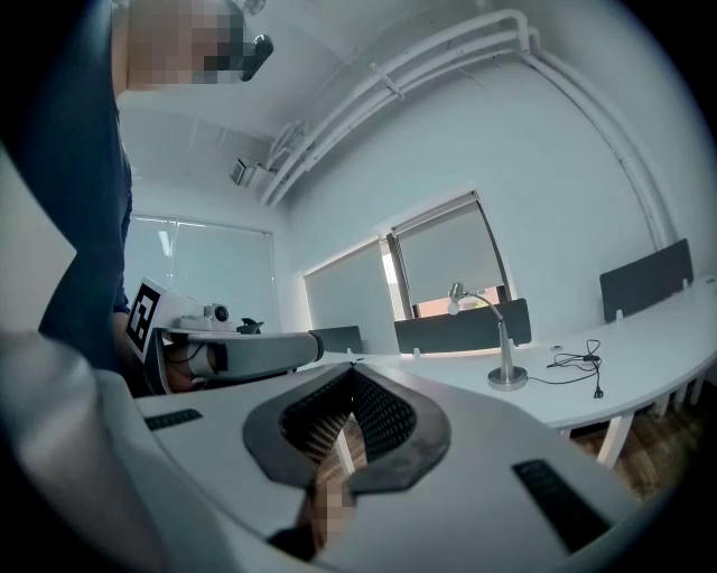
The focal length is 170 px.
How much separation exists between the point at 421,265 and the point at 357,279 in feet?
2.06

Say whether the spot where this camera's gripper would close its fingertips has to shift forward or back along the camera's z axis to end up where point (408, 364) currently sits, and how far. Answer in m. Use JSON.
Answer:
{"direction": "forward", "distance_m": 0.844}

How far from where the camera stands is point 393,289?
146.5 centimetres

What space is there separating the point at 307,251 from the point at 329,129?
142.1 cm

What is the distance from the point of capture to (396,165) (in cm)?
122.2

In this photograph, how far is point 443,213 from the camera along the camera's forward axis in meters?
1.15

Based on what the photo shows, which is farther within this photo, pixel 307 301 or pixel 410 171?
pixel 307 301

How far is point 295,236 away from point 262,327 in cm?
125.3

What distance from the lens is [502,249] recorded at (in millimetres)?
795

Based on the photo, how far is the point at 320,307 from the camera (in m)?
2.03

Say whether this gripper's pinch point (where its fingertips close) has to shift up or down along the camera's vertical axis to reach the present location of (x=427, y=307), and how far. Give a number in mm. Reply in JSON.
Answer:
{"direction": "down", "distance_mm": 148}

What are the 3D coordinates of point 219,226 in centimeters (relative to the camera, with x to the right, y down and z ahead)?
(-166.8, -68.9, 164.1)

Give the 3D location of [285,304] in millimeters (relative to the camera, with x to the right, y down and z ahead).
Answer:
(-928, 270, 2051)

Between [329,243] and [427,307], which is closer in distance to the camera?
[427,307]

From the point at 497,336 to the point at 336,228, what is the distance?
1577 millimetres

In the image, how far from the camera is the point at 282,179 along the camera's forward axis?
1878mm

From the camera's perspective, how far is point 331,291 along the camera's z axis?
6.250ft

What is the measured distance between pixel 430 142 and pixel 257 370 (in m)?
1.60

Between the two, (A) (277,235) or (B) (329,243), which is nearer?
(B) (329,243)

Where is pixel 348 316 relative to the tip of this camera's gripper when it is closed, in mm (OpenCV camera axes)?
(-86, 280, 1611)

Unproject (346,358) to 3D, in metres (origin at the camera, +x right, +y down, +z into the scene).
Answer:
(-0.094, 0.624, 1.339)

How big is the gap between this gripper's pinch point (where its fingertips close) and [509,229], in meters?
1.15

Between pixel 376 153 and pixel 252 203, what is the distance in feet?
5.66

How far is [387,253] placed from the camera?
1.54 m

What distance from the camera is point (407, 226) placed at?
52.97 inches

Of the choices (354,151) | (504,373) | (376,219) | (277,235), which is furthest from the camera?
(277,235)

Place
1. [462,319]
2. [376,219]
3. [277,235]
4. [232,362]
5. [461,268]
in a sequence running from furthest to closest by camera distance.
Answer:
[277,235] > [376,219] > [461,268] > [462,319] > [232,362]
